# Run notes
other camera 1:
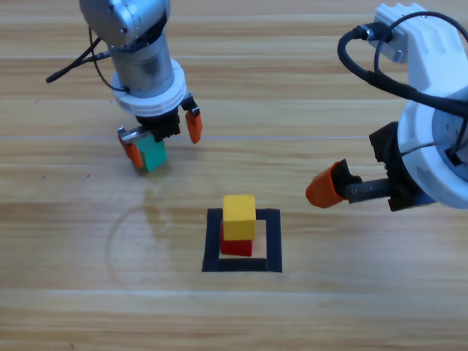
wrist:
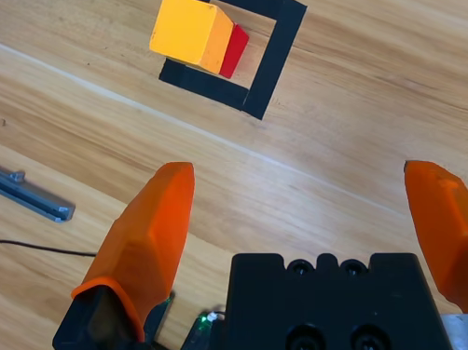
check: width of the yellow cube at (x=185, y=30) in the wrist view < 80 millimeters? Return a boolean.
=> True
